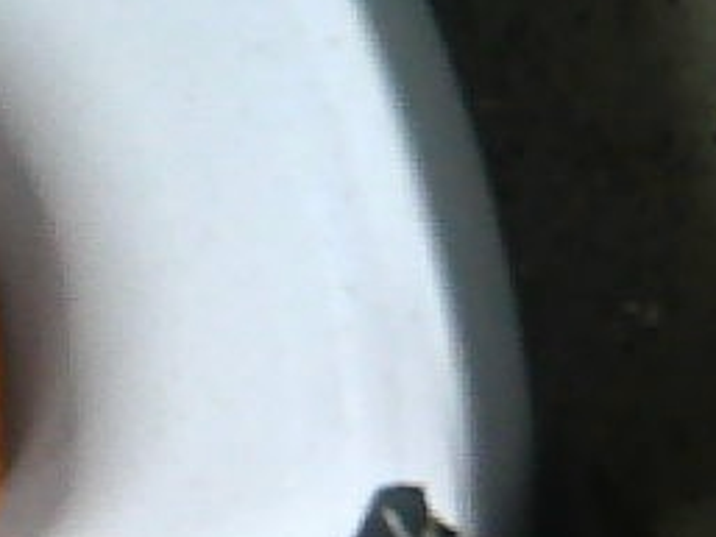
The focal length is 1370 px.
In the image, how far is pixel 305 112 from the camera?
0.129 m

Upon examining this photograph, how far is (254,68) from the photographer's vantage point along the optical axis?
0.133 m

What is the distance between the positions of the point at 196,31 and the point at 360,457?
4.5 cm

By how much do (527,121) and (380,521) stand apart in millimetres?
42

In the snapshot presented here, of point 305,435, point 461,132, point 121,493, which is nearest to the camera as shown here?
point 461,132

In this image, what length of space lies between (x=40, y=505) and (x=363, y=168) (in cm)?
7.3

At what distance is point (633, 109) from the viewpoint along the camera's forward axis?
119 millimetres

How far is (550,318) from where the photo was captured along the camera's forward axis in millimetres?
129

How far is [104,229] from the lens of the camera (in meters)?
0.154

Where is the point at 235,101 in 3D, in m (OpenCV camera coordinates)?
(-0.012, -0.016, 0.135)

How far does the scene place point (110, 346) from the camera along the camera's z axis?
0.158 m

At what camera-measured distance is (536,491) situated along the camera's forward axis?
10.9cm

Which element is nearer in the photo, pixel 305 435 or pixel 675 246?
pixel 675 246

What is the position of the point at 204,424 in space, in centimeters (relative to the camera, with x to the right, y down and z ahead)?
(-1.6, 1.7, 15.0)

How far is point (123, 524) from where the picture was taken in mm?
164

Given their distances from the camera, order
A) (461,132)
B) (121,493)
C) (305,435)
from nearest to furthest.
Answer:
(461,132) → (305,435) → (121,493)

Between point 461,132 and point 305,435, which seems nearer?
point 461,132

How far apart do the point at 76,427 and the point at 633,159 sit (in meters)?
0.078

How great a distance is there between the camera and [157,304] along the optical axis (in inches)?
5.94

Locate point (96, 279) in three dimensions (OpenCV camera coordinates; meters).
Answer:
(-0.029, 0.001, 0.157)

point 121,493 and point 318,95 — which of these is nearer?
point 318,95

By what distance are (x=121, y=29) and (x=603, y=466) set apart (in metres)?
0.066
